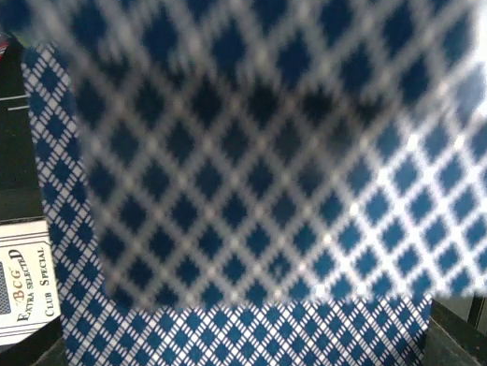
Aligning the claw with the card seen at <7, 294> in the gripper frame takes 13 cm left and 7 cm down.
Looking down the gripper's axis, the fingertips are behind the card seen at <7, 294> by 7 cm.
